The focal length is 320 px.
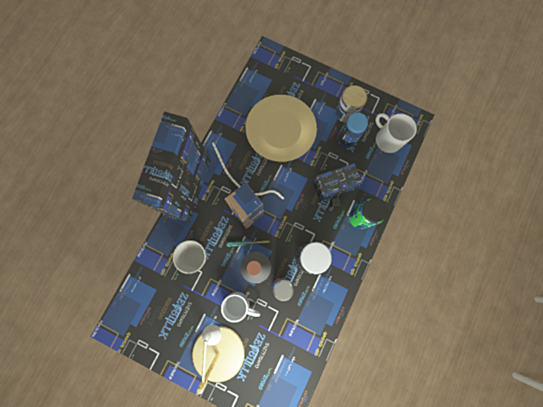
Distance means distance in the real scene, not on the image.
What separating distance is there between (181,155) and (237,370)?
0.617 metres

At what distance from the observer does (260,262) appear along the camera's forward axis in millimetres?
755

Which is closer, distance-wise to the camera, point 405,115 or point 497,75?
point 405,115

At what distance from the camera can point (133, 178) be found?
1.663m

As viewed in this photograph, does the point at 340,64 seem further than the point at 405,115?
Yes

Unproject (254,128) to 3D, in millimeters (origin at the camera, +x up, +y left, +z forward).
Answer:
(243, 54, 1049)

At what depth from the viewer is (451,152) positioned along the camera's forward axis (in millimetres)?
1719

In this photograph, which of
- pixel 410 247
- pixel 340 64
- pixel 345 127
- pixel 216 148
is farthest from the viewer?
pixel 340 64

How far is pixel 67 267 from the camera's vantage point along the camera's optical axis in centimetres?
157.7

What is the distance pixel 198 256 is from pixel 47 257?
106.9 cm

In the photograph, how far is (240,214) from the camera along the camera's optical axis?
2.640ft

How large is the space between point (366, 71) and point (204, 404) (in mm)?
1879

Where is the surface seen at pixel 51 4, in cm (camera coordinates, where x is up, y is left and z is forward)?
(112.8, 124.9, 183.6)

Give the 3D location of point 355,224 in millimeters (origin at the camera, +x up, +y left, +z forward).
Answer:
(-62, -253, 970)

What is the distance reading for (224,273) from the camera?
97.6 centimetres

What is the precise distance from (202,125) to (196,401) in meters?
1.345

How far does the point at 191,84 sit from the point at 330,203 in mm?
1167

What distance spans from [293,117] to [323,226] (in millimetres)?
372

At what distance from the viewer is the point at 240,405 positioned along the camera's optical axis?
911 millimetres

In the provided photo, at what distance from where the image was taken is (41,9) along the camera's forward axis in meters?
1.829

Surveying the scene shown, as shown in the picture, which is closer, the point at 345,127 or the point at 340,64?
the point at 345,127

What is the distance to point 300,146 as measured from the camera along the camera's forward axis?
104.1 centimetres

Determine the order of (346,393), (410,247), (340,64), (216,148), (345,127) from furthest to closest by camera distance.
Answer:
(340,64) > (410,247) > (346,393) > (216,148) > (345,127)
